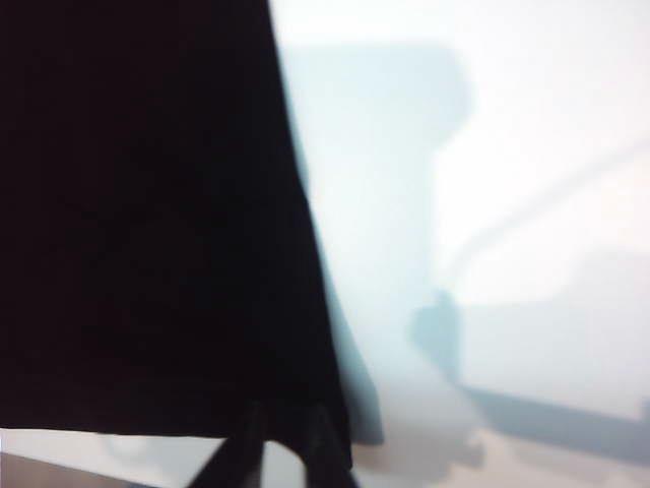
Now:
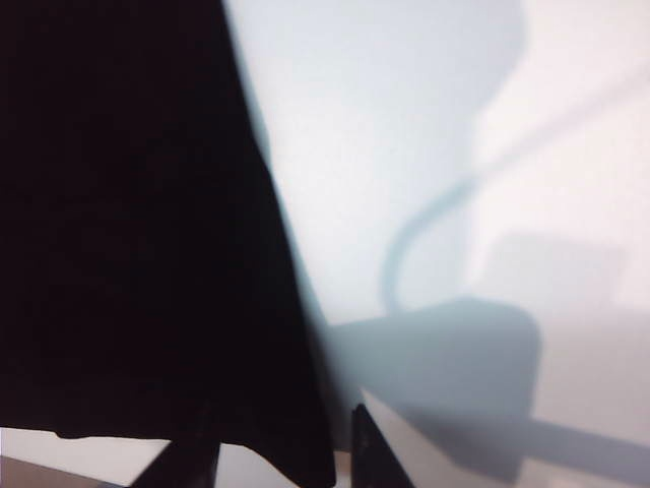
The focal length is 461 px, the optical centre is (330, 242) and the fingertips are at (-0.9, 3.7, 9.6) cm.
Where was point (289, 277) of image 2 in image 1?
[320, 286]
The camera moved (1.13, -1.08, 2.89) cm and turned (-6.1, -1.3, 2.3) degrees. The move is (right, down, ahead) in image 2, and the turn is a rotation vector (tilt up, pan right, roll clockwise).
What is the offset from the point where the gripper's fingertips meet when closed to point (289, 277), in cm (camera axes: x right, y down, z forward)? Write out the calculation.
Match in image 1: (320, 286)
Lens distortion: small
With the camera's turn undone = (320, 286) rotated by (6.1, 1.3, -2.3) degrees = (331, 237)
Parallax in x = 331 − 289 = 42 px
Pixels from centre = 331 − 330 = 1 px
Depth = (focal length × move right − pixels from centre × move ahead) ÷ parallax = (461 × 1.13 − 1 × 2.89) ÷ 42 = (520.93 − 2.89) ÷ 42 = 518.04 ÷ 42 = 12.3 cm
Right of the camera = (x − centre x) × depth ÷ focal length = (289 − 330) × 12.3 ÷ 461 = -1.1 cm
Down from the camera = (y − centre y) × depth ÷ focal length = (277 − 242) × 12.3 ÷ 461 = 0.9 cm
From the fingertips = (right, down, depth) − fingertips = (-1.1, 0.9, 12.3) − (-0.9, 3.7, 9.6) = (-0.2, -2.8, 2.7) cm
Between the fingers? no
